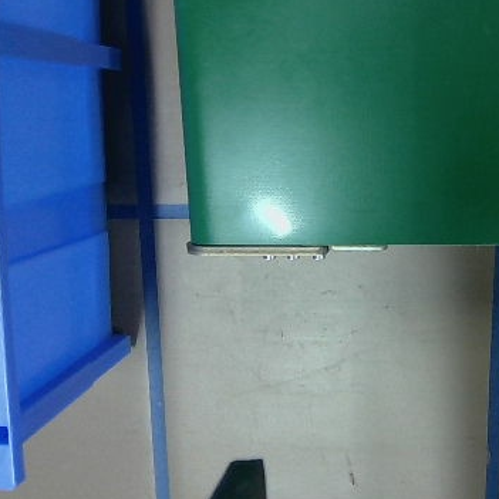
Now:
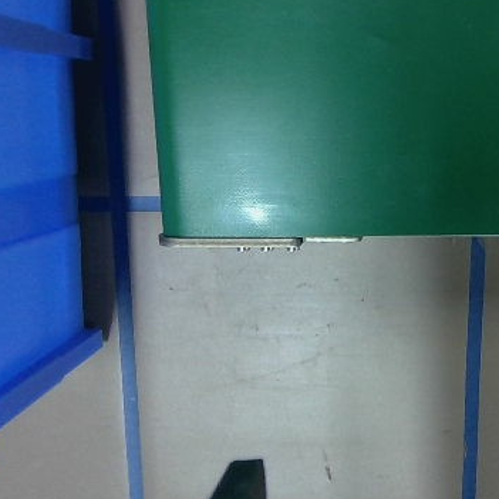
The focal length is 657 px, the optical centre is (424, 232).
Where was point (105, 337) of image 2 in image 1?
[133, 343]
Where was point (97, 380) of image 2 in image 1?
[125, 385]
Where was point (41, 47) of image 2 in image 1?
[72, 59]
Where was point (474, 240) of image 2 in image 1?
[497, 249]
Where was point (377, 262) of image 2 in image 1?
[400, 269]
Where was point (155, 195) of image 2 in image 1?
[183, 203]
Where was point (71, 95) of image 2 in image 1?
[100, 105]
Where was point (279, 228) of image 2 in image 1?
[304, 236]
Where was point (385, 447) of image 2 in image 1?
[408, 453]
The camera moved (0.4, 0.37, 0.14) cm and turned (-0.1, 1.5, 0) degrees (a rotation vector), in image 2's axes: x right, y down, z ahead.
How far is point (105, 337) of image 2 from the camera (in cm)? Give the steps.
Match in image 1: (133, 343)
Lens distortion: small
Corrected for the turn = (133, 343) rotated by (0.1, -1.5, 0) degrees = (112, 343)
Disparity in x = 112 - 105 = 7 px, too small to triangulate
Estimated depth ≈ 45.3 cm
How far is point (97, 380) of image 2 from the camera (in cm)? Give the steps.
Match in image 1: (125, 385)
Lens distortion: small
Corrected for the turn = (125, 385) rotated by (0.1, -1.5, 0) degrees = (104, 386)
Disparity in x = 104 - 97 = 7 px, too small to triangulate
Estimated depth ≈ 45.9 cm
